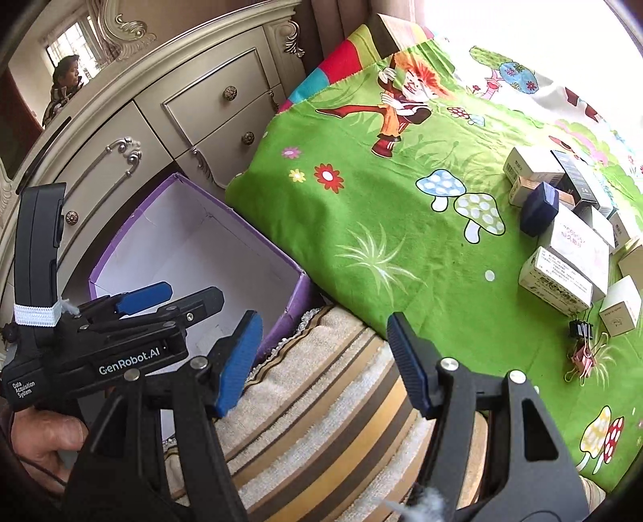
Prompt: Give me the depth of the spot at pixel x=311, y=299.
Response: It's 21.0 centimeters away.

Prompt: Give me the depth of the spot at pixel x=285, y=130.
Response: It's 26.3 centimeters away.

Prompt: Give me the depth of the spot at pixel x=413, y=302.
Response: It's 17.5 centimeters away.

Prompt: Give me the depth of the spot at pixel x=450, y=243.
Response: It's 19.3 centimeters away.

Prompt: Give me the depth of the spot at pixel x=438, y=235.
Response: It's 19.9 centimeters away.

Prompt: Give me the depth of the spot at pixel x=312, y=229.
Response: It's 21.7 centimeters away.

